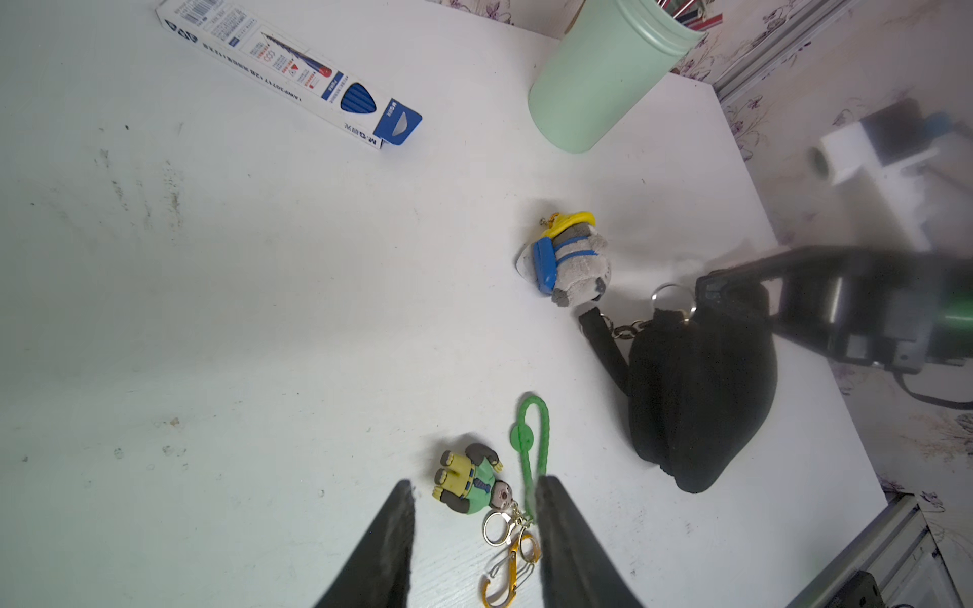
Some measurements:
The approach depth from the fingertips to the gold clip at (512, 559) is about 9 cm.
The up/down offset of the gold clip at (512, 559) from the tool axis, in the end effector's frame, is 19 cm down.
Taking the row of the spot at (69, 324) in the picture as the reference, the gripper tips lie below it.
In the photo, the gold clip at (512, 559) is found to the right of the gripper.
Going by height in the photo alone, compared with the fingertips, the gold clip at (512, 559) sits lower.
